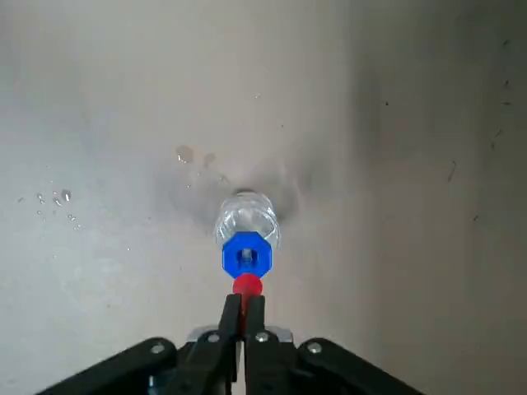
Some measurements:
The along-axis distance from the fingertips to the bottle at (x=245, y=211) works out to 0.113 m.
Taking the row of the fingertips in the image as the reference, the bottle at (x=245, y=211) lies above it.
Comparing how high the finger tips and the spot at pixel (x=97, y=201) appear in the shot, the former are lower.
